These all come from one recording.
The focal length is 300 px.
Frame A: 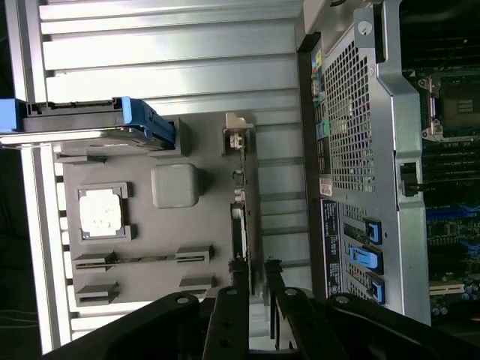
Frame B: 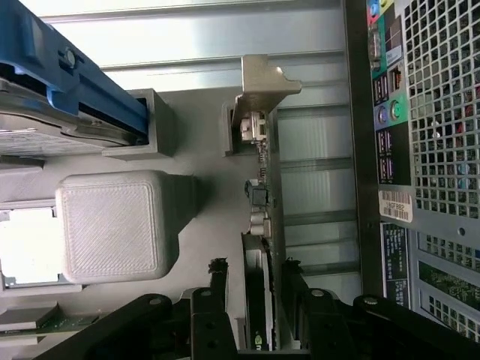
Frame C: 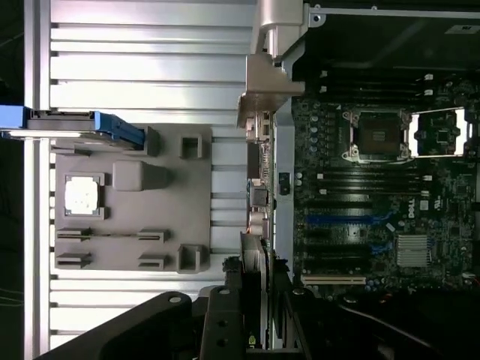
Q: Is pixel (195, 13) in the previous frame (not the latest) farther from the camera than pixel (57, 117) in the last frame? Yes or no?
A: No.
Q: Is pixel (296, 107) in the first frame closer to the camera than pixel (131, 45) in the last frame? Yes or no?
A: Yes.
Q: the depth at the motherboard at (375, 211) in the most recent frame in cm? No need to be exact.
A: 41 cm.
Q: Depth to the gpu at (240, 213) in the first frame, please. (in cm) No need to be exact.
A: 26 cm.
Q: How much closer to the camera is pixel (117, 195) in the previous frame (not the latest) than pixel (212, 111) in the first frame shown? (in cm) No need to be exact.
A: 26 cm.
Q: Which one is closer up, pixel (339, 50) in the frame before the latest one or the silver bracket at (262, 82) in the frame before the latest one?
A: The silver bracket at (262, 82) in the frame before the latest one.
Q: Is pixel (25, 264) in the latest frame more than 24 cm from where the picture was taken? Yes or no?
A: Yes.
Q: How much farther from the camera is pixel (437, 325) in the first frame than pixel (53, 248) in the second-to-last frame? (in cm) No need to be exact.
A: 12 cm.
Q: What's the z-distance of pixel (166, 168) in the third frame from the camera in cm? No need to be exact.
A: 42 cm.
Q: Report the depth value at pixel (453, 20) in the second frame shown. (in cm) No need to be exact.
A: 13 cm.
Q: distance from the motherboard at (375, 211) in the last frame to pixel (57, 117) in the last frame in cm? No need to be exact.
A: 39 cm.
